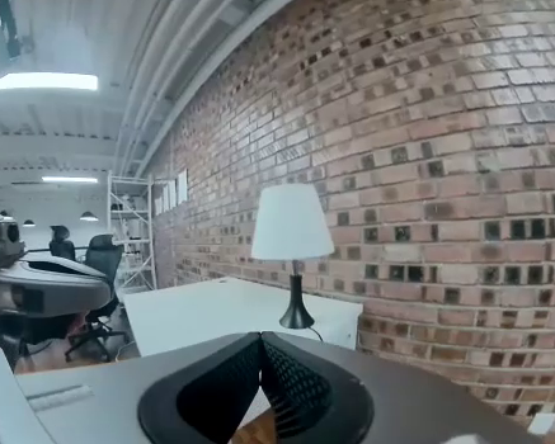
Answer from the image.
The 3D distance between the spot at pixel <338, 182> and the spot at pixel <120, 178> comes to 2.853 meters.
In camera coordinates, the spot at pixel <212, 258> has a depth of 1.272 meters.
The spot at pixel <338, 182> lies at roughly 0.684 meters from the camera.
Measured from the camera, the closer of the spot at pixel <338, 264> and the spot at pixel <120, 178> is the spot at pixel <338, 264>.
